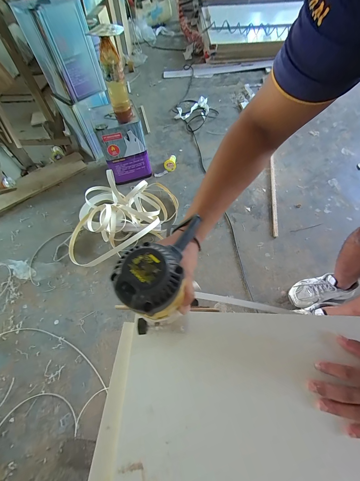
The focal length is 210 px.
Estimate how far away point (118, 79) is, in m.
0.865
